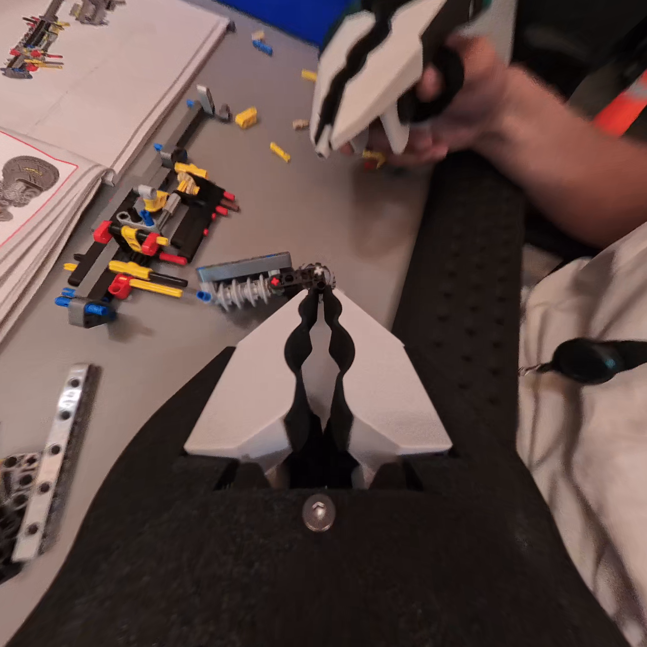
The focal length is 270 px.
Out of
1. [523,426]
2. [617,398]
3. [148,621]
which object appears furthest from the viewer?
[523,426]

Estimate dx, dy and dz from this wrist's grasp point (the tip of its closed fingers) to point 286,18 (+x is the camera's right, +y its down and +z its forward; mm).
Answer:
(-44, -346, 168)

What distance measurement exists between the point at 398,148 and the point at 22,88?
0.944 feet

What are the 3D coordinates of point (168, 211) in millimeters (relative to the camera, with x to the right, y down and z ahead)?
(-110, -80, 194)

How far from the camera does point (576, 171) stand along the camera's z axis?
0.871 feet

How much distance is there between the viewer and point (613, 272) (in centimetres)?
21.9

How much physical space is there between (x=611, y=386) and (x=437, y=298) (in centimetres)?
12.5

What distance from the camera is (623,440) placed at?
0.537 feet

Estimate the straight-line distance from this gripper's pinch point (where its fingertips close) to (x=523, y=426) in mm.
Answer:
203

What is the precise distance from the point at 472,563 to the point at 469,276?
0.215 m

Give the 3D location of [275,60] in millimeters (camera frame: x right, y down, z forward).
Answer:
(-54, -296, 306)

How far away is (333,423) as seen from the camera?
16.8 centimetres

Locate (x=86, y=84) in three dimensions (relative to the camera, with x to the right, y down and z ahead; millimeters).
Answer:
(-196, -197, 224)

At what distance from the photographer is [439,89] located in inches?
6.37

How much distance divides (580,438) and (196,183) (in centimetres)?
32.7

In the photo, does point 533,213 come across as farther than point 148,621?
Yes

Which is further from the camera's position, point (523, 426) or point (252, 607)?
point (523, 426)

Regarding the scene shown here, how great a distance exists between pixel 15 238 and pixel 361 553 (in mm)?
239

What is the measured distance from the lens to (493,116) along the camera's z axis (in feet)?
0.780

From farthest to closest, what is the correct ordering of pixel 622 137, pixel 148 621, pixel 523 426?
1. pixel 622 137
2. pixel 523 426
3. pixel 148 621

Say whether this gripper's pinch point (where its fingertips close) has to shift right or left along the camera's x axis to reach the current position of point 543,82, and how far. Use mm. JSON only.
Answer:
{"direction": "right", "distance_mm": 595}

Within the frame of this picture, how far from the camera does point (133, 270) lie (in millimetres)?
168

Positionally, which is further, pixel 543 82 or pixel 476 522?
pixel 543 82

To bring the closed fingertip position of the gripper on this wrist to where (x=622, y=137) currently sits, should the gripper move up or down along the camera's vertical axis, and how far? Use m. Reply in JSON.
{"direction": "up", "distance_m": 0.164}

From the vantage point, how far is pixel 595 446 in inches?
6.82

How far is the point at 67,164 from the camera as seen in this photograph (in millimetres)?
184

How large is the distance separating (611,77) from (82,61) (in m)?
4.431
